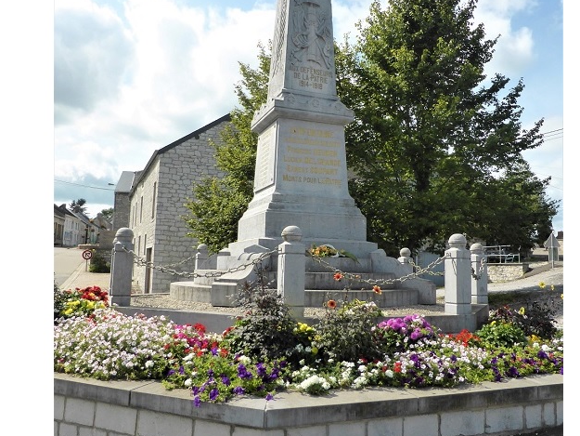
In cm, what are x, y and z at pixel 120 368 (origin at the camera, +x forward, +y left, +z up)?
(426, 135, -120)

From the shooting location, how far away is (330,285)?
282 inches

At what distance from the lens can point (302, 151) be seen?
8854mm

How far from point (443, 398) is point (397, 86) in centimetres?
1200

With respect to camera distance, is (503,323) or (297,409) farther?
(503,323)

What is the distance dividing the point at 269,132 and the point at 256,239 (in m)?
2.14

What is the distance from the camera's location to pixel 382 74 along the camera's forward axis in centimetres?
1480

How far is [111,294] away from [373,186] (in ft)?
30.7

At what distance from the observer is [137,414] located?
12.7 feet

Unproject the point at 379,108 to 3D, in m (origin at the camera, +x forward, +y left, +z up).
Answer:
(14.95, -2.57, 3.17)

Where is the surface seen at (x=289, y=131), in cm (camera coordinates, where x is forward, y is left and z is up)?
(882, 1, 146)

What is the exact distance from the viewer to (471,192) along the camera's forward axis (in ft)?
45.8

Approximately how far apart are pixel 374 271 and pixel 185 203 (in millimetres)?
13606

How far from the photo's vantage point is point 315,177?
8.85m

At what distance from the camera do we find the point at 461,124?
14450mm

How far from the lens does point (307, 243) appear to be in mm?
7986

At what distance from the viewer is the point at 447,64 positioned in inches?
593

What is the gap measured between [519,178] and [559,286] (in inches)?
140

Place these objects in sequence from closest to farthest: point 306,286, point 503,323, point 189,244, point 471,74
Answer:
1. point 503,323
2. point 306,286
3. point 471,74
4. point 189,244

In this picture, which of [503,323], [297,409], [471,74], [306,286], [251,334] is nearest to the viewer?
[297,409]

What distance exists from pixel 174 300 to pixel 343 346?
12.3ft

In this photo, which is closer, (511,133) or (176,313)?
(176,313)

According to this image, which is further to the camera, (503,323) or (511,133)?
(511,133)
